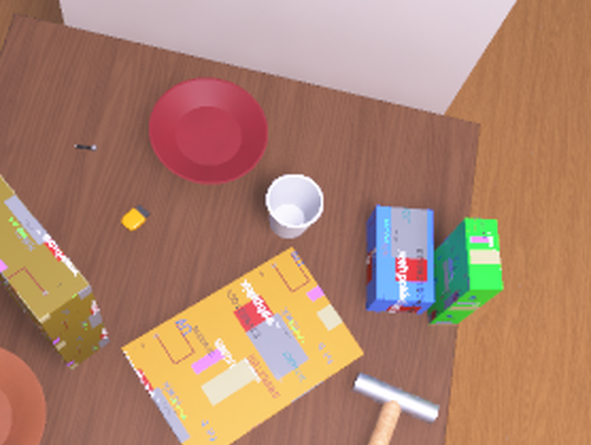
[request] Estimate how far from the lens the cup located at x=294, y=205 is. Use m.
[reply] about 1.183 meters
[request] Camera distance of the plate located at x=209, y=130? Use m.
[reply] about 1.203 meters
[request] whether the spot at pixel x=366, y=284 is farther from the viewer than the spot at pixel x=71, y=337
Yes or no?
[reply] yes
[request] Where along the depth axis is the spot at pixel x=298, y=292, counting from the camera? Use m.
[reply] about 1.134 meters
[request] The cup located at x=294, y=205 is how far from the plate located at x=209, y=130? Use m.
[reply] about 0.151 meters
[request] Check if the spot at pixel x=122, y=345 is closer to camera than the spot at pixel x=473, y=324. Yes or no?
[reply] yes
